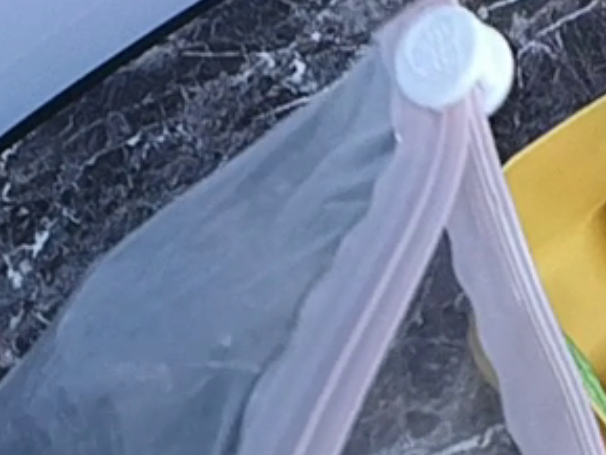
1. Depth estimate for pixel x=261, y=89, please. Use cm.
50.4cm
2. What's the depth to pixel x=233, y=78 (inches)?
20.1in
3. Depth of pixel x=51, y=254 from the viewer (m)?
0.432m
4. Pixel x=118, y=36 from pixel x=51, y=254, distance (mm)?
204mm
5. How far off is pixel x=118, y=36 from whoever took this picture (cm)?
54.6cm
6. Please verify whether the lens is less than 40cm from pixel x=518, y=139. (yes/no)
No
